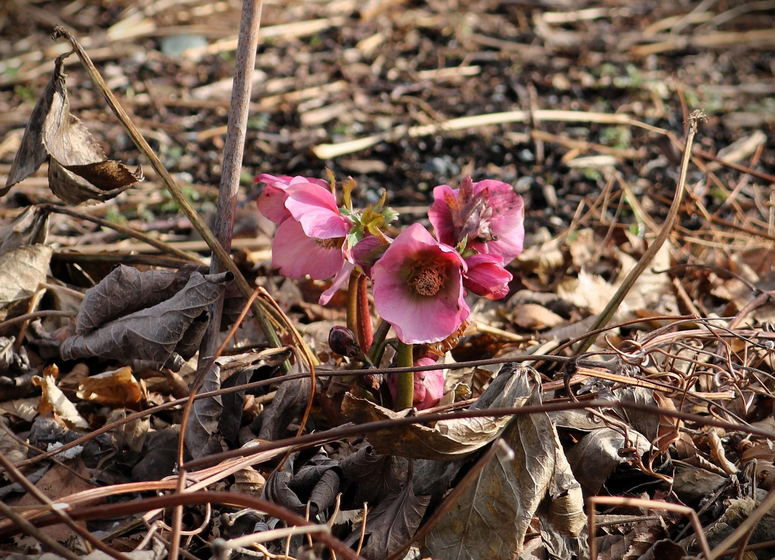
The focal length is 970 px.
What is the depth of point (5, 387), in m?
0.535
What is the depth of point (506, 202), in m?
0.469
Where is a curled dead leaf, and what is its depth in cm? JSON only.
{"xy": [151, 326], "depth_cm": 49.3}
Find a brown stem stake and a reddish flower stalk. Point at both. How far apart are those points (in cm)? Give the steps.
Brown stem stake: pixel (170, 185), depth ≈ 51.3 cm
Reddish flower stalk: pixel (364, 316), depth ≈ 49.9 cm
Offset across the image ≈ 12.4 cm
Depth offset = 51.3 − 49.9 = 1.4 cm
Total distance = √(offset across the image² + depth offset²) = √(12.4² + 1.4²) = 12.5 cm
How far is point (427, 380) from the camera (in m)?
0.479
